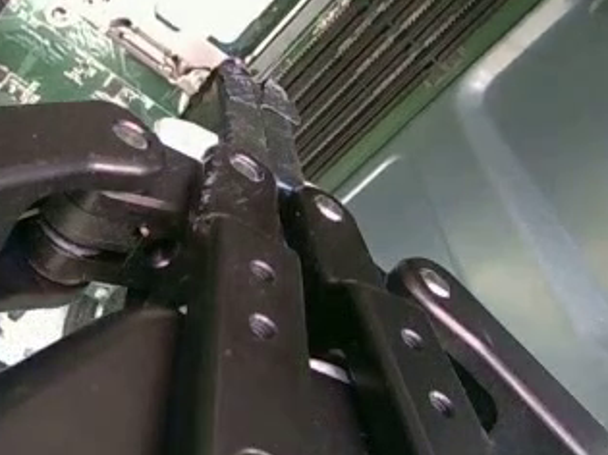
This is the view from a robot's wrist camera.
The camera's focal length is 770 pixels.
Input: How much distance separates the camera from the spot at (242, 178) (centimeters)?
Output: About 12 cm.
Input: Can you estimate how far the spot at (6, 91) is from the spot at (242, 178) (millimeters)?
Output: About 168 mm.
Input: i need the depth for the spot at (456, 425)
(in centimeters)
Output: About 9 cm.
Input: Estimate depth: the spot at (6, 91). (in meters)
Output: About 0.25 m.
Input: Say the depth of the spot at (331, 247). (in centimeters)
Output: About 12 cm.
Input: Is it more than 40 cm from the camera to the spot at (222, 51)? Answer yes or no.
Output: No.
